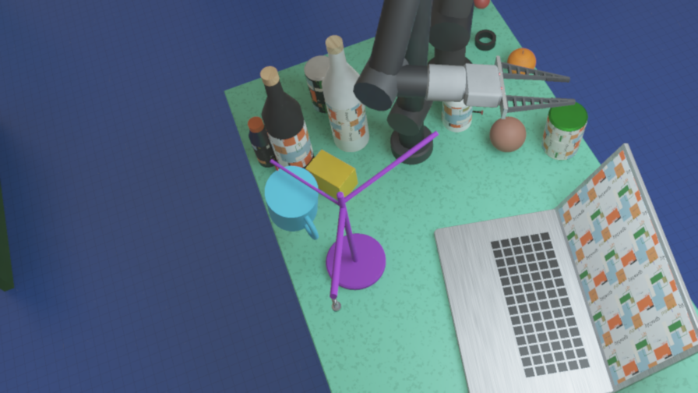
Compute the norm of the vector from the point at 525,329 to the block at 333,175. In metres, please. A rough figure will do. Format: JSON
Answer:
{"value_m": 0.5}
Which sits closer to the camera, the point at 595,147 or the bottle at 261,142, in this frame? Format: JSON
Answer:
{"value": "bottle at 261,142"}
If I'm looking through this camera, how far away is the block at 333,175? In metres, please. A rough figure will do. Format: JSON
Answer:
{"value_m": 1.4}
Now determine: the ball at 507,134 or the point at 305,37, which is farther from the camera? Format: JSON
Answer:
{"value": "point at 305,37"}
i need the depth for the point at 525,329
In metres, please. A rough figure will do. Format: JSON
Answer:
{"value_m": 1.3}
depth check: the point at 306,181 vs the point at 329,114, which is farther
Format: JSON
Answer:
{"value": "point at 329,114"}
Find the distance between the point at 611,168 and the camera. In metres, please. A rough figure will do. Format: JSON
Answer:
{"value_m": 1.2}
